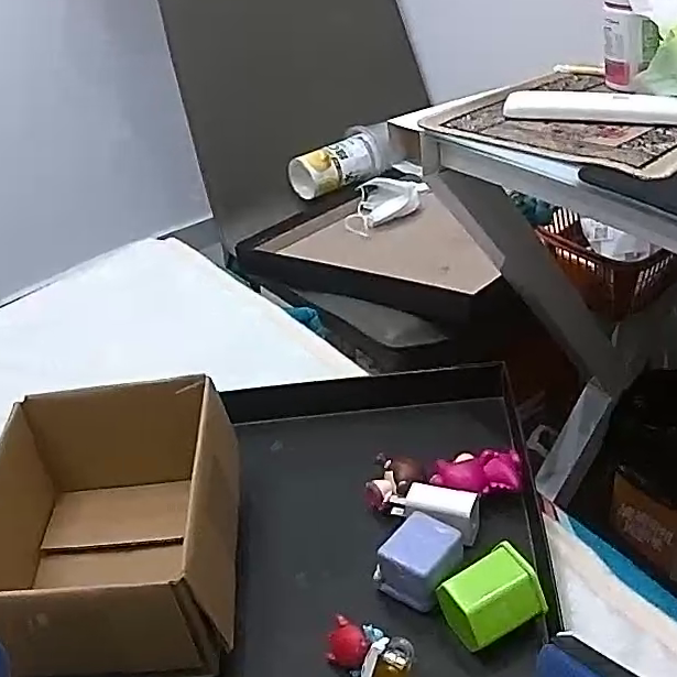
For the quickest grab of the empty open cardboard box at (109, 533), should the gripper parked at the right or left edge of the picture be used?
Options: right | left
left

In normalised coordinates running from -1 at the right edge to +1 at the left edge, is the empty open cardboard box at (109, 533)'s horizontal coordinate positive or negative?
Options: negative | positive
positive

